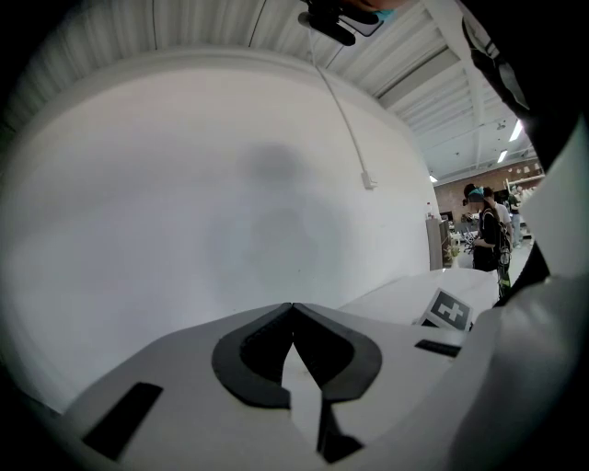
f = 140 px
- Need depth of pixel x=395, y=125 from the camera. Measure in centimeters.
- roughly 116.7 cm
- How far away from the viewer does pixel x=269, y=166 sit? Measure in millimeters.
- roughly 477 mm
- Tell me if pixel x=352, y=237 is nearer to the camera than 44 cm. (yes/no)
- no
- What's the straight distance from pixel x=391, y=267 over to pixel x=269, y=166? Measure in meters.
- roughly 0.866 m
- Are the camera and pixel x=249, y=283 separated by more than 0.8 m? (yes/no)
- no
